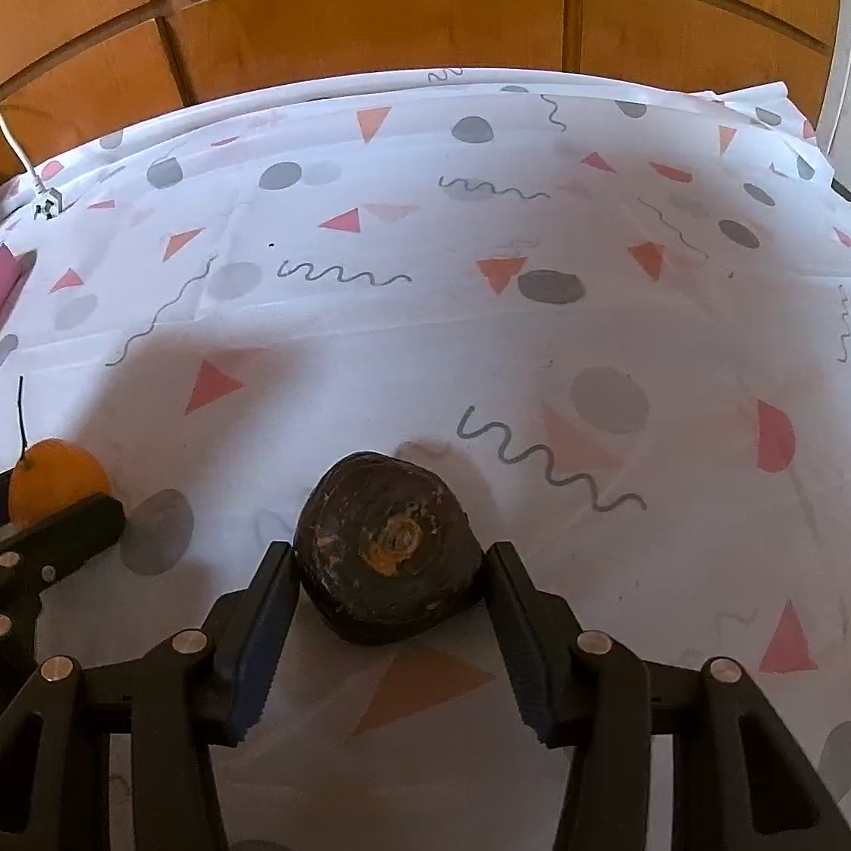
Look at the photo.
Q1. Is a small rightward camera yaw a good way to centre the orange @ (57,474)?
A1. no

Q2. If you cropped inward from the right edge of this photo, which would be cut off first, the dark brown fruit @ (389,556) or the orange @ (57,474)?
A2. the dark brown fruit

